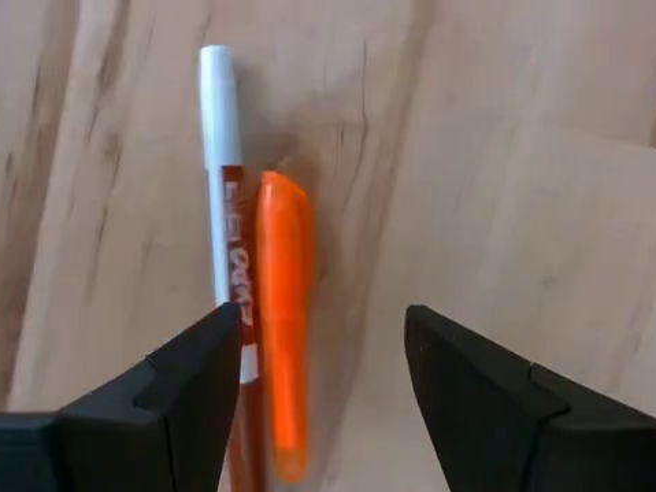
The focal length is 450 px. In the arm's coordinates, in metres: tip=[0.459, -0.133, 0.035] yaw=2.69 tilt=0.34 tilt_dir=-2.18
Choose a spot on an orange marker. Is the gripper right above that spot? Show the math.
Orange marker: pixel (286, 329)
Where the gripper would land: (323, 314)
Gap right in the picture: about -0.011 m
Gap up in the picture: about -0.002 m
Picture right, in the arm's axes = (cos(yaw), sin(yaw)) = (cos(2.69), sin(2.69)) = (-0.900, 0.436)
Picture up, in the arm's axes = (-sin(yaw), cos(yaw)) = (-0.436, -0.900)
Move = gap right * picture right + gap up * picture up = -0.011 * (-0.900, 0.436) + (-0.002) * (-0.436, -0.900) = (0.011, -0.003) m
New position = tip + move = (0.459, -0.133) + (0.011, -0.003) = (0.470, -0.136) m
Distance to move = sqrt(0.011^2 + (-0.003)^2) = 0.011 m
Lined up (within 0.02 m)? 0.011 < 0.02, so yes
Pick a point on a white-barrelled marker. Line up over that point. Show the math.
White-barrelled marker: pixel (223, 178)
Where the gripper would land: (323, 314)
Gap right in the picture: about -0.027 m
Gap up in the picture: about 0.038 m
Picture right, in the arm's axes = (cos(yaw), sin(yaw)) = (cos(2.69), sin(2.69)) = (-0.900, 0.436)
Picture up, in the arm's axes = (-sin(yaw), cos(yaw)) = (-0.436, -0.900)
Move = gap right * picture right + gap up * picture up = -0.027 * (-0.900, 0.436) + 0.038 * (-0.436, -0.900) = (0.008, -0.046) m
New position = tip + move = (0.459, -0.133) + (0.008, -0.046) = (0.467, -0.179) m
Distance to move = sqrt(0.008^2 + (-0.046)^2) = 0.047 m
Already lined up (within 0.02 m)? 0.047 >= 0.02, so no
